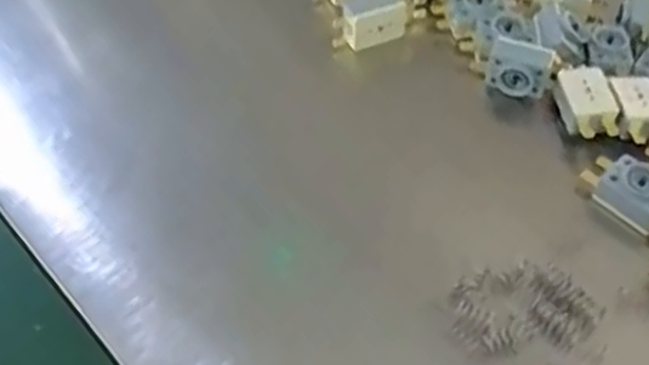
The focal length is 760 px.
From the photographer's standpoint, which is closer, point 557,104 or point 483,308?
point 483,308

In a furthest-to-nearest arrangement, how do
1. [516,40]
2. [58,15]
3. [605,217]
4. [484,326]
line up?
[58,15], [516,40], [605,217], [484,326]

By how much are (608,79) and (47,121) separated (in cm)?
89.6

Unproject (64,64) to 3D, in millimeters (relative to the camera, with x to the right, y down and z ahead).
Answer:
(-363, -165, 1099)

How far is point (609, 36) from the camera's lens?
473 millimetres

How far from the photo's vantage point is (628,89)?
1.460 feet

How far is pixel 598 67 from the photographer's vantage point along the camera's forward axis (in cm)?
46.0

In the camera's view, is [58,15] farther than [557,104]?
Yes

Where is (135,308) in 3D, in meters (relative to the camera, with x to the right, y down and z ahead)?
(-0.094, 0.063, 0.386)

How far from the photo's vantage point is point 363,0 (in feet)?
1.627

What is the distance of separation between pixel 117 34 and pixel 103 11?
5.1 centimetres

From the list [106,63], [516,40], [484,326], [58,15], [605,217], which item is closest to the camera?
[484,326]

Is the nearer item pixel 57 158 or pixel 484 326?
pixel 484 326

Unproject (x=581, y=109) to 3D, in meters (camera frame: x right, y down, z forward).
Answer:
(0.149, -0.042, 0.437)

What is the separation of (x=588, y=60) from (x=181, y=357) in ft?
0.986

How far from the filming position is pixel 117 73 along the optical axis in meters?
1.142

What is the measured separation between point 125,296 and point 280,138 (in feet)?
0.738

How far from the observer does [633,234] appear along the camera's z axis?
41.8 centimetres

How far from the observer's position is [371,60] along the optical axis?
1.669 ft

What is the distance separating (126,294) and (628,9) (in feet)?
1.166

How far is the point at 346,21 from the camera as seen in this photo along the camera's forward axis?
48.1 centimetres

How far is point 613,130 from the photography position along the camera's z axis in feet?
1.428

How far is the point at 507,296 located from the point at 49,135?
0.901m
